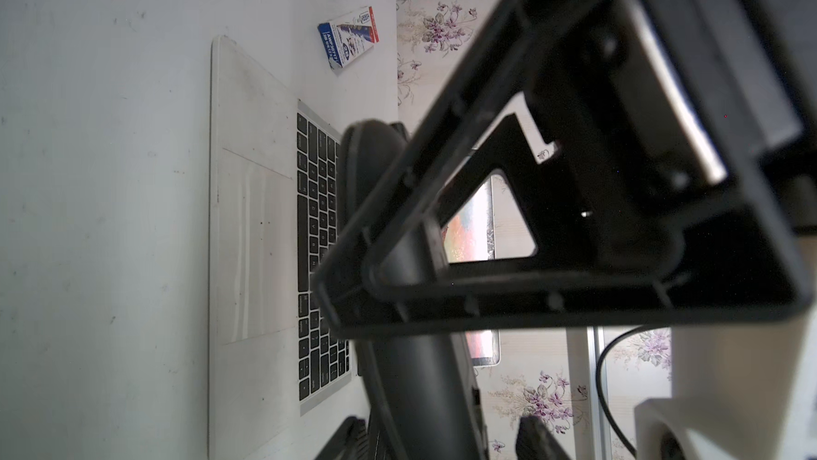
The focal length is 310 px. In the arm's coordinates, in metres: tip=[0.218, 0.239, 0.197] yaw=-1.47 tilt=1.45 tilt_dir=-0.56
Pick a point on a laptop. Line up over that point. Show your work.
Laptop: pixel (279, 365)
Spot straight below the gripper: (440, 432)
Offset right in the picture ≈ 0.159 m (measured in the arm's xy plane; from this camera angle, the point appears left of the landing spot)
Offset up in the picture ≈ 0.039 m
Picture right, in the arm's axes = (cos(yaw), sin(yaw)) = (cos(-1.47), sin(-1.47)) = (0.101, -0.995)
Picture up, in the arm's axes = (-sin(yaw), cos(yaw)) = (0.995, 0.101)
Move = offset right × picture right + offset up × picture up = 0.159 × (0.101, -0.995) + 0.039 × (0.995, 0.101) = (0.055, -0.154) m
New position = tip + move = (0.218, 0.239) + (0.055, -0.154) = (0.273, 0.085) m
Distance to move = √(0.055² + (-0.154)²) = 0.164 m
Lined up to begin with (within 0.02 m)? 0.164 ≥ 0.02, so no
